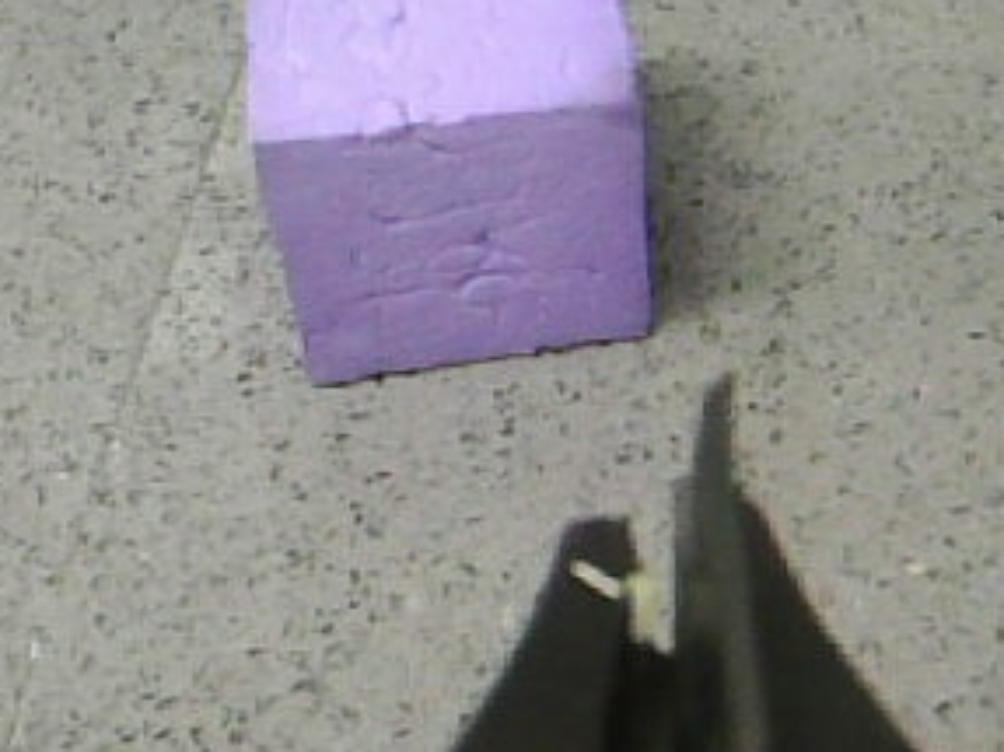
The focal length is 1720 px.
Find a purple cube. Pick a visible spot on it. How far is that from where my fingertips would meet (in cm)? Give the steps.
Where the fingertips would meet: pixel (680, 645), depth ≈ 11.7 cm
Purple cube: pixel (449, 134), depth ≈ 25.6 cm
Ahead = object depth − fingertip depth = 25.6 − 11.7 = 13.9 cm
Right of the fingertips ≈ -3.1 cm
Down from the fingertips ≈ -3.8 cm
Total distance = √(ahead² + right² + down²) = √(13.9² + (-3.1)² + (-3.8)²) = 14.7 cm
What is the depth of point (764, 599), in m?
0.099
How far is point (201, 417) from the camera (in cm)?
29.0
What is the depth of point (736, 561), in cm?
10.1
